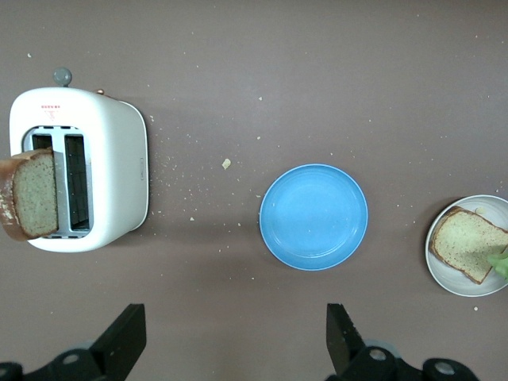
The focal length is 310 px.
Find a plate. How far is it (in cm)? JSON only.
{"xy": [313, 214], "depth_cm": 57.8}
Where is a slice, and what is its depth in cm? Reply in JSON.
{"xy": [28, 214], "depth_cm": 35.8}
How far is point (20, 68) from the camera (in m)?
0.535
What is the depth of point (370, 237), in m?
0.593
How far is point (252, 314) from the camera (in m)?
0.608
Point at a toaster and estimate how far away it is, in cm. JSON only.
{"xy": [94, 131], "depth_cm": 39.8}
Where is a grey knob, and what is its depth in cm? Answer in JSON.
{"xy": [62, 75], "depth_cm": 40.3}
